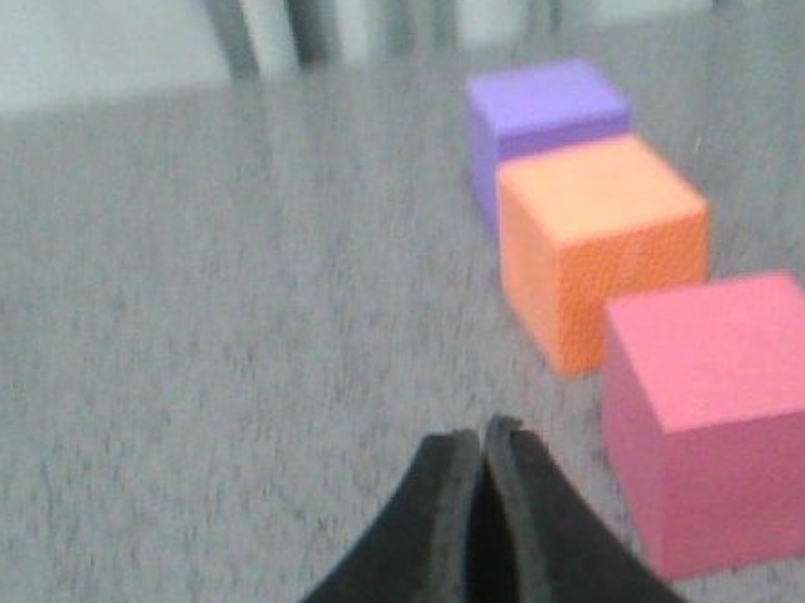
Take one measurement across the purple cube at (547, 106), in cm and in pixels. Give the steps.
Physical size ≈ 7.5 cm
Endpoints: (471, 166), (595, 69)
Size in pixels = √((595 - 471)² + (166 - 69)²) = 157 px
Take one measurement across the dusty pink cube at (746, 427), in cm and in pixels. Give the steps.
Physical size ≈ 8.2 cm
Endpoints: (718, 282), (772, 558)
Size in pixels = √((772 - 718)² + (558 - 282)²) = 281 px
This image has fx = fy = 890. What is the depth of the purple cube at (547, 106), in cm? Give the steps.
Distance = focal length × physical size / size in pixels = 890 × 7.5 / 157 = 42.5 cm
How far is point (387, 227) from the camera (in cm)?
43.7
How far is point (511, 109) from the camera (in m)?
0.395
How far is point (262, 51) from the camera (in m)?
0.609
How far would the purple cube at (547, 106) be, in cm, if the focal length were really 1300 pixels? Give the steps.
Distance = focal length × physical size / size in pixels = 1300 × 7.5 / 157 = 62.1 cm
